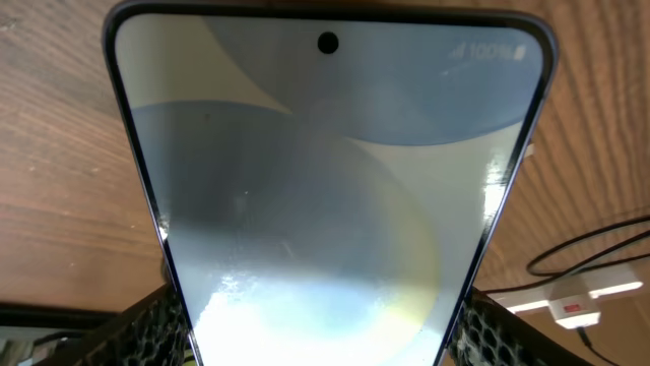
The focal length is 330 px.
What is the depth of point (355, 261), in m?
0.08
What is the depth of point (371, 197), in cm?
6.9
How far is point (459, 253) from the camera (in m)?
0.08
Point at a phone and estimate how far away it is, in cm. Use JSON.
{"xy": [325, 183], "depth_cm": 6.8}
